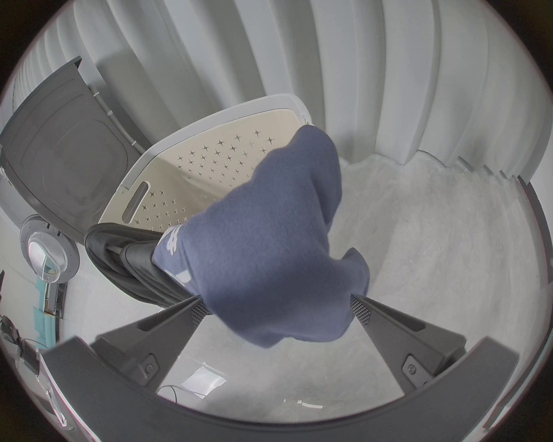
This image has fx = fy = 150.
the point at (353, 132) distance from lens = 42.8 centimeters
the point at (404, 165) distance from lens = 48.7 centimeters
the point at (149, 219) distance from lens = 29.0 centimeters
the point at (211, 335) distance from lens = 35.3 centimeters
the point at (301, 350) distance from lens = 29.0 centimeters
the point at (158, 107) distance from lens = 41.7 centimeters
